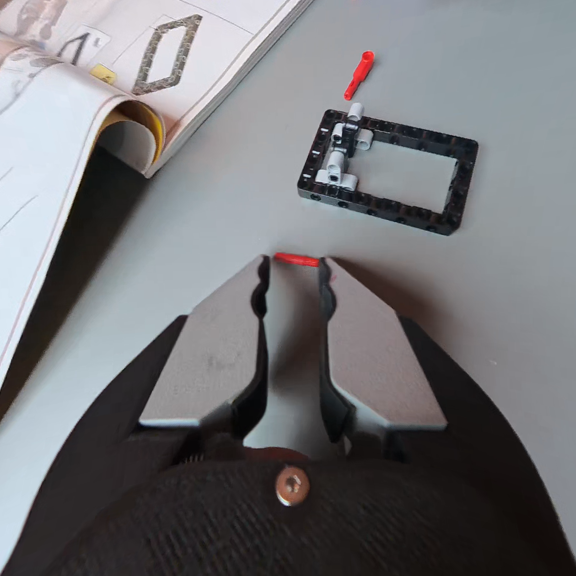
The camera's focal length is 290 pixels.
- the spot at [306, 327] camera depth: 5.8 in
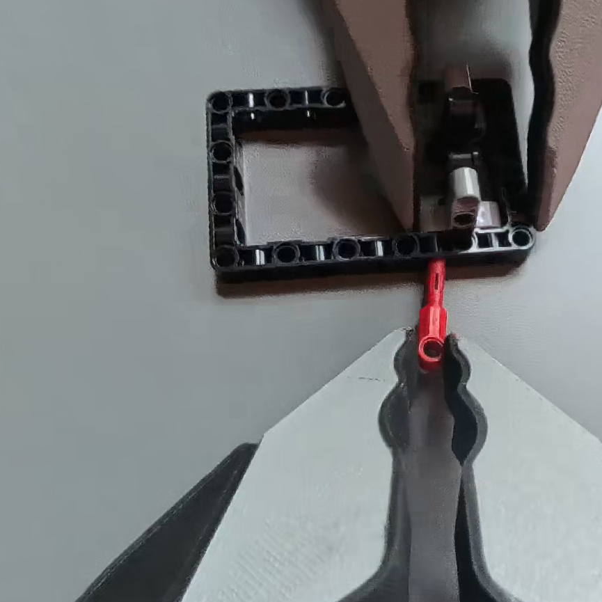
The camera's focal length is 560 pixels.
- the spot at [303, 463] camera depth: 3.6 in
